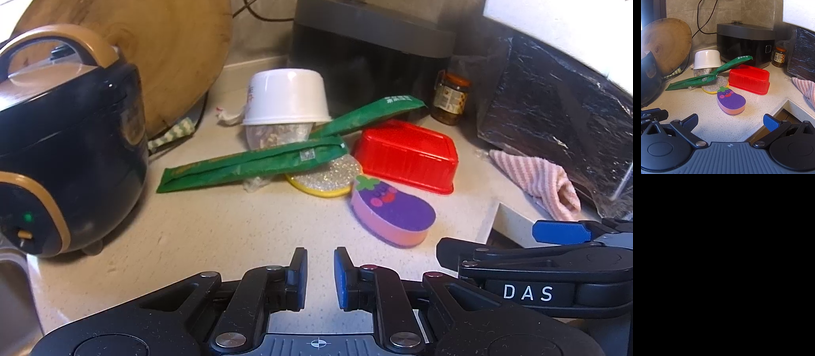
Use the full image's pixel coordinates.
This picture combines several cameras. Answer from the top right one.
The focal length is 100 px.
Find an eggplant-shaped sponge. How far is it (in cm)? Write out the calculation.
Position in the image: (731, 102)
Edge pixels: (716, 94), (743, 110)
Span in the image = sqrt((743 - 716)**2 + (110 - 94)**2) = 31 px
Actual span ~ 10.0 cm
Depth = focal length * actual span / span in the image = 100 * 10.0 / 31 = 32.3 cm
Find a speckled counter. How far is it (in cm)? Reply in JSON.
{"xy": [705, 107], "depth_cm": 32.8}
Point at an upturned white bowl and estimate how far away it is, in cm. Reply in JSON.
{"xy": [707, 59], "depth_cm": 40.1}
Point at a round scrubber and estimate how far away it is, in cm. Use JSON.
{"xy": [715, 84], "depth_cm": 39.5}
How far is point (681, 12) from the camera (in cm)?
40.9
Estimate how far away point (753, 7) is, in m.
0.534
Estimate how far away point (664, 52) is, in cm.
41.2
